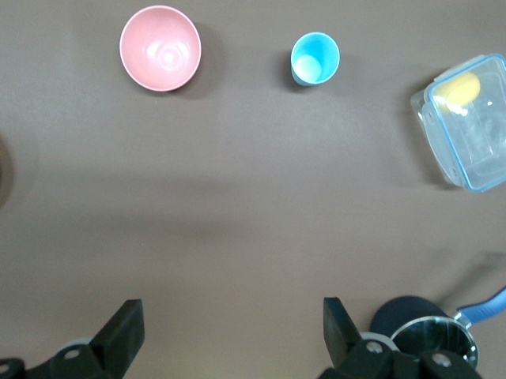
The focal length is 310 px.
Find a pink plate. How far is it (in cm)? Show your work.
Pixel: (160, 49)
Opposite edges: (131, 77), (189, 19)
Size in pixels = √((189 − 131)² + (77 − 19)²) = 82 px
Physical size ≈ 13.9 cm
Distance = focal length × physical size / size in pixels = 310 × 13.9 / 82 = 52.5 cm
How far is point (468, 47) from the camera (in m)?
0.55
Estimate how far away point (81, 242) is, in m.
0.61
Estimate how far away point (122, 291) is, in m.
0.62
